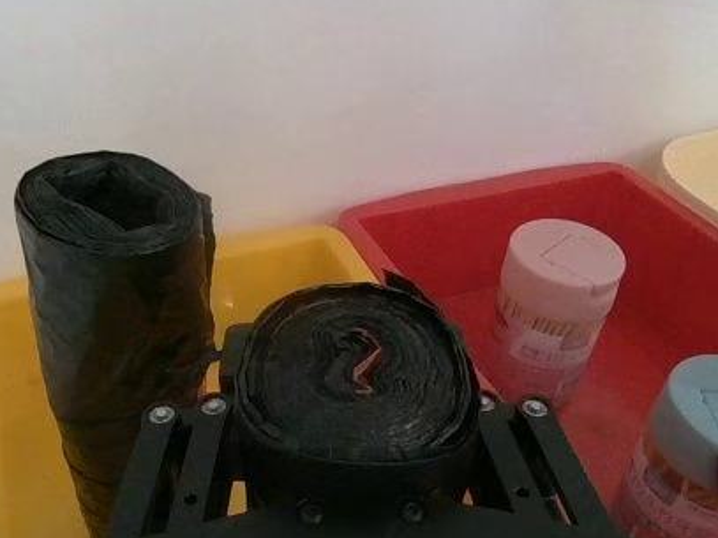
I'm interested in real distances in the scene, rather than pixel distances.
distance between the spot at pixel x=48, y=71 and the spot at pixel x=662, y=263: 336 mm
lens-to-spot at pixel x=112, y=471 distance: 205 mm
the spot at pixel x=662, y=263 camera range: 407 mm
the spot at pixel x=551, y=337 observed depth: 330 mm
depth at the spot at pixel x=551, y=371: 343 mm
